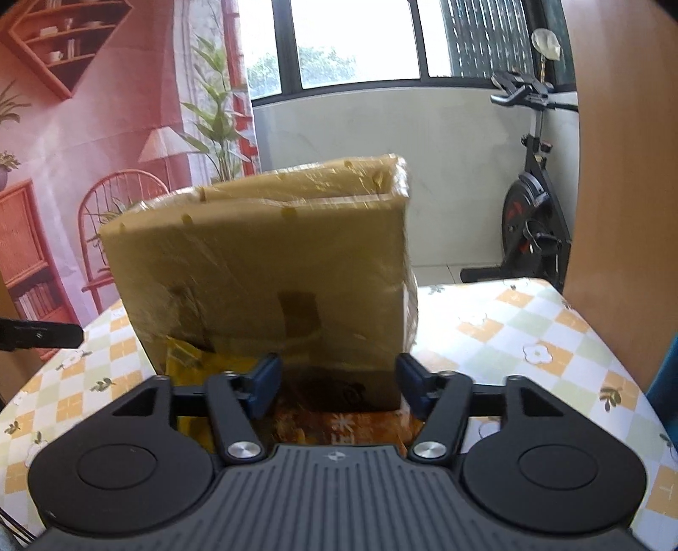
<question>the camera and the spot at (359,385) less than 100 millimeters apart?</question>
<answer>No.</answer>
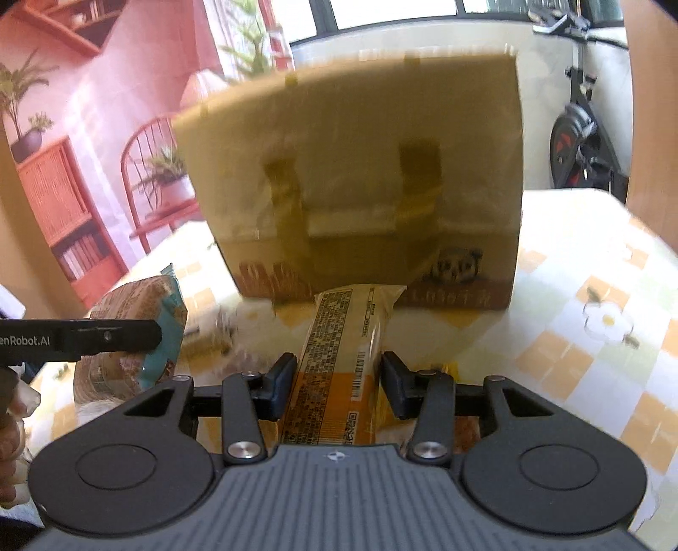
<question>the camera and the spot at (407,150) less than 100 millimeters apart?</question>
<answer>No.</answer>
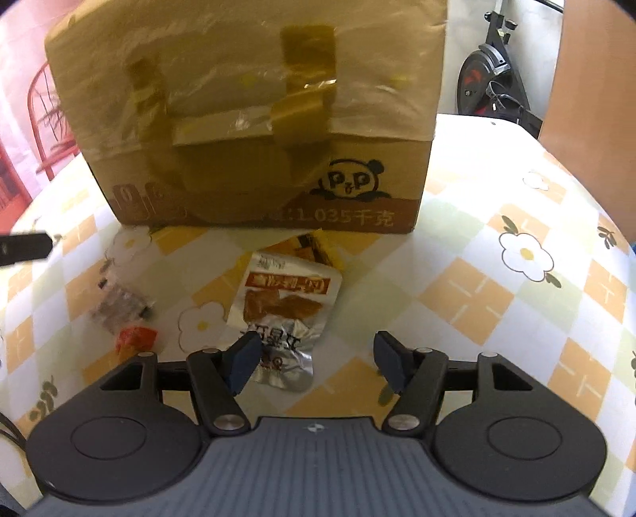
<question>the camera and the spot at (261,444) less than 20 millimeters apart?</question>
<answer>No.</answer>
